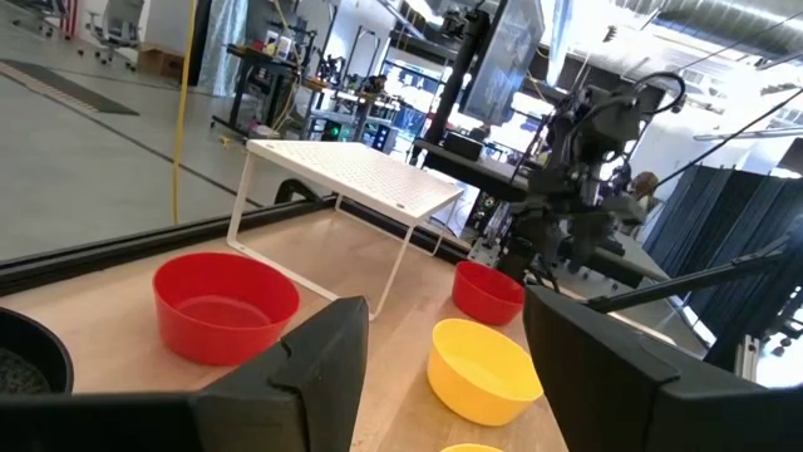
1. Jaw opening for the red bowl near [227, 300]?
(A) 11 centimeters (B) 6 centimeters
(A) 11 centimeters
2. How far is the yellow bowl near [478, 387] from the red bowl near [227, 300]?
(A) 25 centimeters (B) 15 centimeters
(A) 25 centimeters
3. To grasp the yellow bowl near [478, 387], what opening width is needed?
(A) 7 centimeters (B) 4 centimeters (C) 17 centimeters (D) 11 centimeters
(D) 11 centimeters
